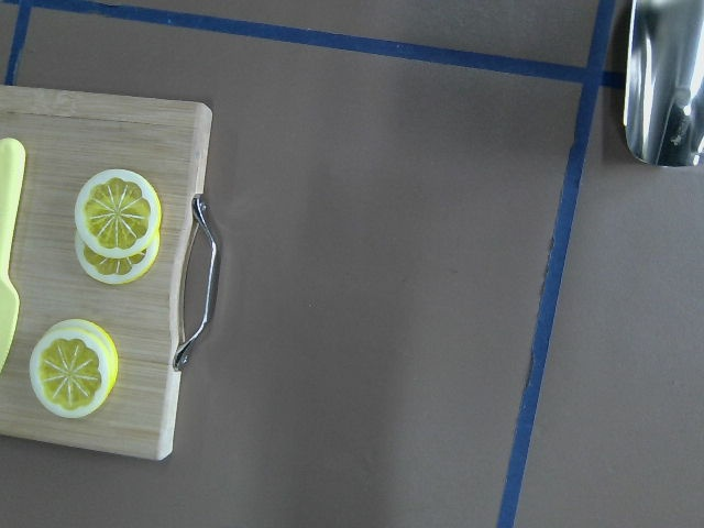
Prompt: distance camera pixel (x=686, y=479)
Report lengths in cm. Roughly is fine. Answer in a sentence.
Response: From the viewpoint of this photo, pixel (x=686, y=479) is 32 cm away.

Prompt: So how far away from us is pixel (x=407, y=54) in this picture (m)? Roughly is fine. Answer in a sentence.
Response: The camera sees pixel (x=407, y=54) at a depth of 0.34 m.

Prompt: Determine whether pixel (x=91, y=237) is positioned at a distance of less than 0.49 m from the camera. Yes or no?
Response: yes

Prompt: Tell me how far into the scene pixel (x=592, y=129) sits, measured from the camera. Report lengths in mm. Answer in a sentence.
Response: Pixel (x=592, y=129) appears at a camera distance of 328 mm.

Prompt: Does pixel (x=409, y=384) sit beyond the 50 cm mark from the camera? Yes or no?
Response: no

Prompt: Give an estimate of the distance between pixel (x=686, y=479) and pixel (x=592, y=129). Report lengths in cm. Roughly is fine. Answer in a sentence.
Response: Pixel (x=686, y=479) and pixel (x=592, y=129) sit about 23 cm from each other.

